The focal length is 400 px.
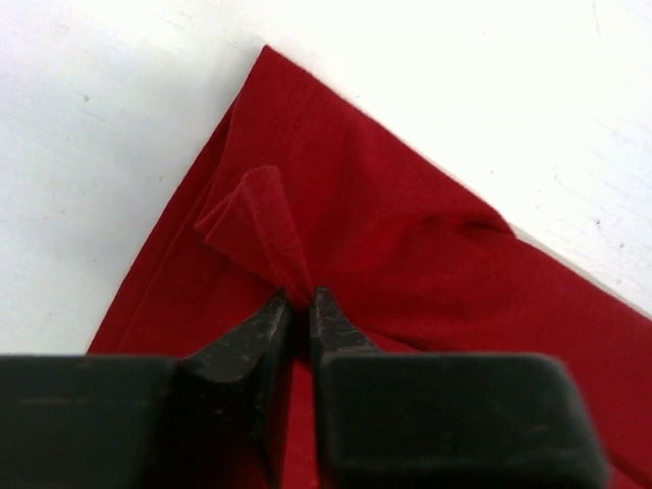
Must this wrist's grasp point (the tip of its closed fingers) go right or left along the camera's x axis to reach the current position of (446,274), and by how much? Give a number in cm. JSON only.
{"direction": "right", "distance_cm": 6.2}

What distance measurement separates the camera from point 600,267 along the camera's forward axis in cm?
20.0

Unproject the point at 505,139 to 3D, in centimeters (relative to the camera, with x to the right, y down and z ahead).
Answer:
(8.6, -5.0, 18.2)

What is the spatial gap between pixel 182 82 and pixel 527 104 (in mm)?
151

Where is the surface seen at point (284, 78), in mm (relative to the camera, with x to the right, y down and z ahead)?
(-14, -68, 161)

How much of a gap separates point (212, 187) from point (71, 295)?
7.8cm

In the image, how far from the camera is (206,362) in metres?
0.077

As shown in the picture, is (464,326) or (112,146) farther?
(464,326)

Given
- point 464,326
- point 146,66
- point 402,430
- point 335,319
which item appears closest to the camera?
point 402,430

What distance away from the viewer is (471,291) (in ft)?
0.594

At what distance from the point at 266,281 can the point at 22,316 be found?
106mm

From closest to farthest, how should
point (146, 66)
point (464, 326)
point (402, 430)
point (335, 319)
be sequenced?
point (402, 430) < point (335, 319) < point (146, 66) < point (464, 326)

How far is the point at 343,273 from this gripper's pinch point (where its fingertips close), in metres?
0.030

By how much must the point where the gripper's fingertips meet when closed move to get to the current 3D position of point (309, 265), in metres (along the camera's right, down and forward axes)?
(0.001, -0.009, 0.023)

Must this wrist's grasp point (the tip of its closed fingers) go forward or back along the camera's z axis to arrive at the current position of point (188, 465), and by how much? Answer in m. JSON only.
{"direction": "back", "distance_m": 0.101}

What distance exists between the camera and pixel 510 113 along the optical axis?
0.591 ft

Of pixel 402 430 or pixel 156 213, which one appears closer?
pixel 402 430

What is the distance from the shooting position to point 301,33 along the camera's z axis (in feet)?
0.535

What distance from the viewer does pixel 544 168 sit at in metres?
0.187

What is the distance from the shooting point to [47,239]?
0.166 metres

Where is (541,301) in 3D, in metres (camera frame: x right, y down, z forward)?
(0.105, 0.025, 0.188)

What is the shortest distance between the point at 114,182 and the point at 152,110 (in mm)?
34

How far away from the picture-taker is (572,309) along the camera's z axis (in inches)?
7.54

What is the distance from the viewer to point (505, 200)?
7.38 inches

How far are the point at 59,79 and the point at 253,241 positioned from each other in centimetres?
9.9

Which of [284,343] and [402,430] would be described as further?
[284,343]

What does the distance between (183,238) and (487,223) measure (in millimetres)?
134
